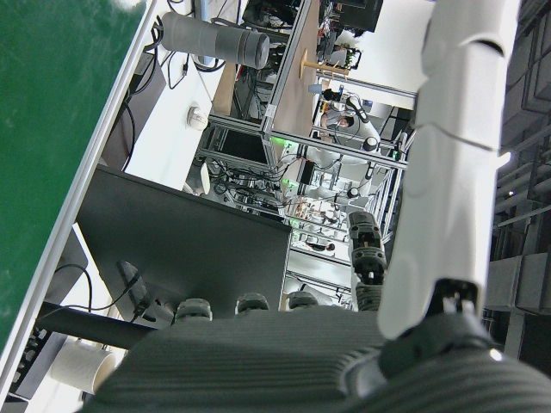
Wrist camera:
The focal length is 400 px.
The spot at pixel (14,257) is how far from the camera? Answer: Approx. 0.229 meters
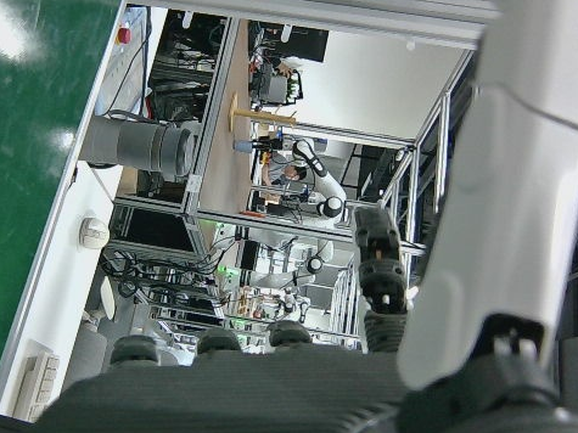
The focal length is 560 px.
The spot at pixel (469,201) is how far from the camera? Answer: Approx. 0.120 meters
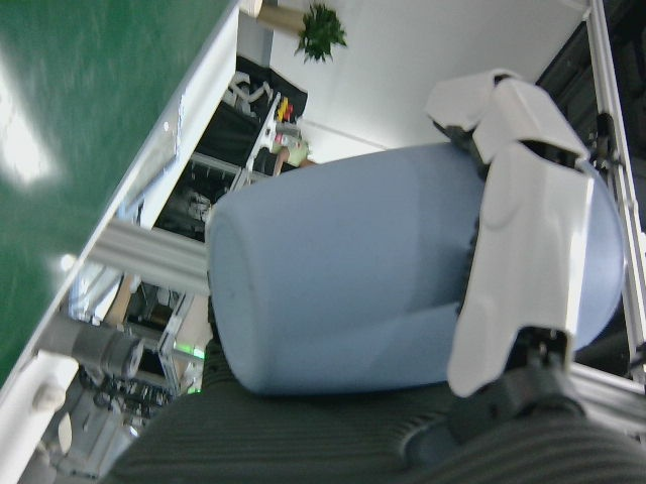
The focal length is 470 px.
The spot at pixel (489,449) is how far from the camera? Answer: Approx. 0.089 meters
